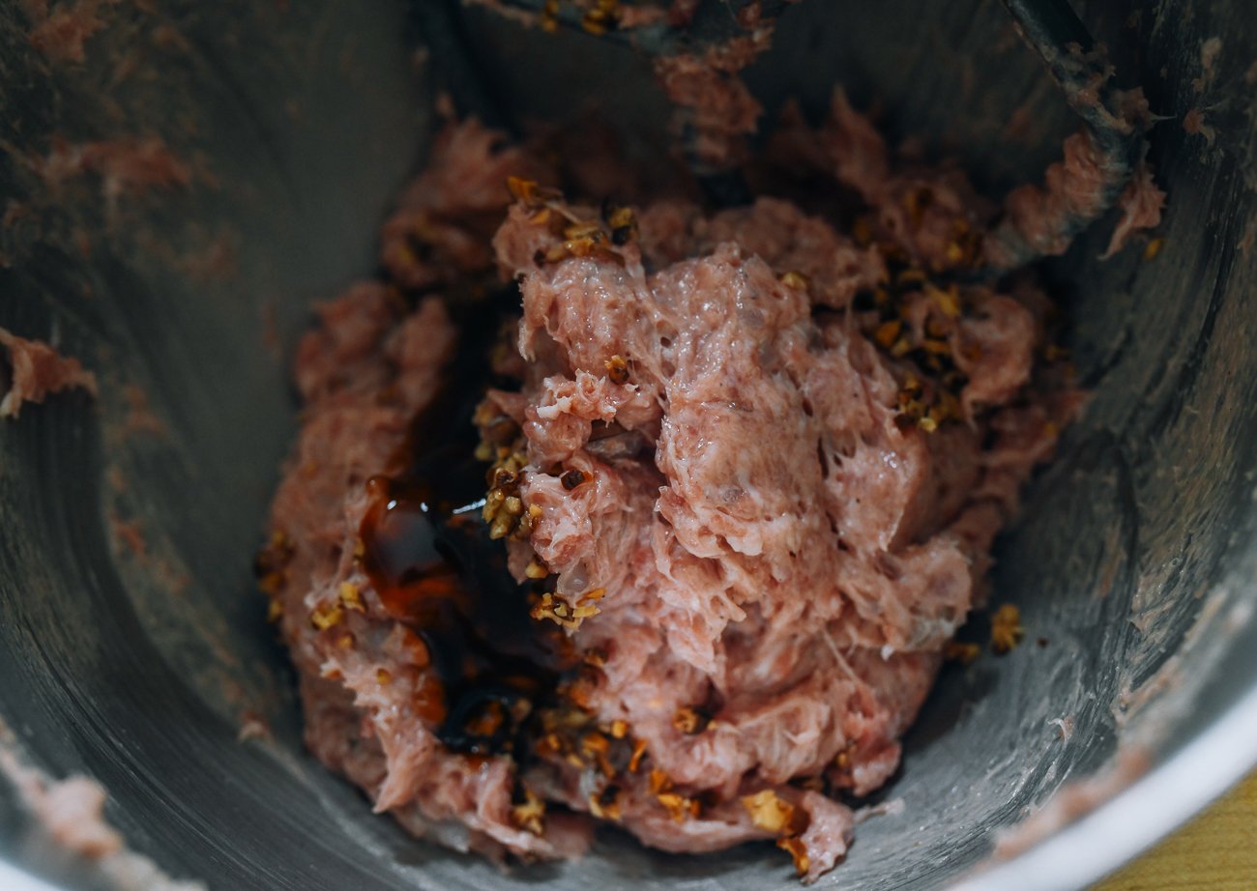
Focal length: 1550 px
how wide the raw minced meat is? 14.5 cm
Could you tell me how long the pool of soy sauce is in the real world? 8.0 cm
